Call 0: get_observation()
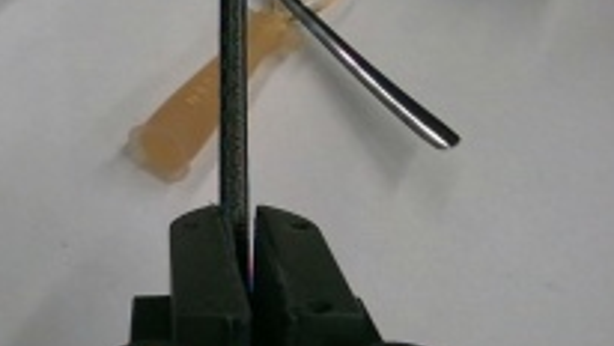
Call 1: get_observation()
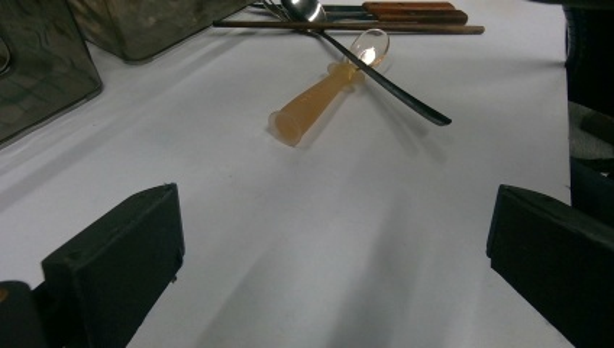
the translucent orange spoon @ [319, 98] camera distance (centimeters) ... 18.8
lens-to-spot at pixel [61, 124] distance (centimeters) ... 16.1
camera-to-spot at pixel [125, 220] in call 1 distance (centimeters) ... 6.6
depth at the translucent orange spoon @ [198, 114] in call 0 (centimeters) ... 19.8
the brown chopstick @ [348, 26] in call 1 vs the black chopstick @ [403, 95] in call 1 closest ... black chopstick
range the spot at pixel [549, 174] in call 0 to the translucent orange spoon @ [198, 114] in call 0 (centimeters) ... 12.9
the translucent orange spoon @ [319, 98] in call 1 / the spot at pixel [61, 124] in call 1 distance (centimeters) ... 13.8
